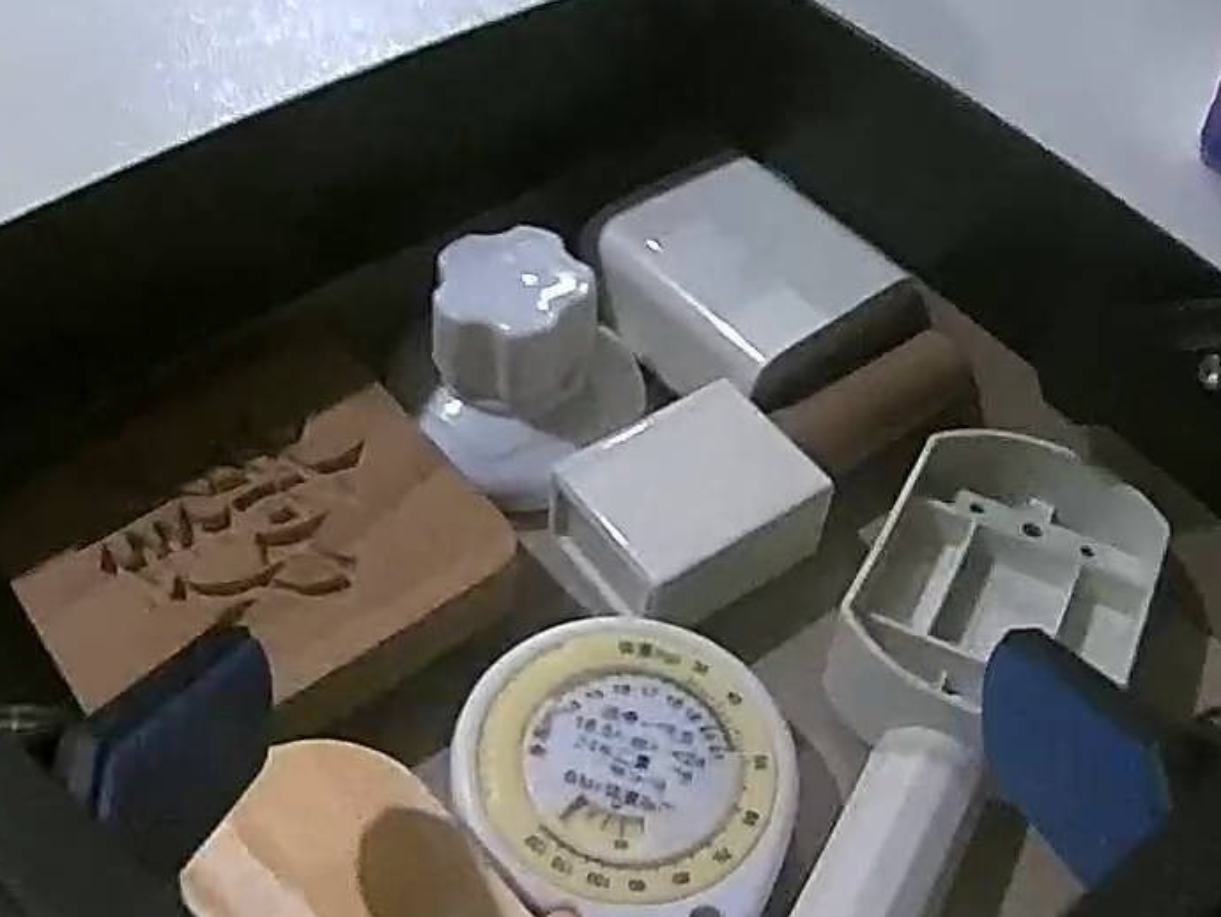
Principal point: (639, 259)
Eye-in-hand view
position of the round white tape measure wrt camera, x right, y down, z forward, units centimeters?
(0.0, 6.0, 18.3)
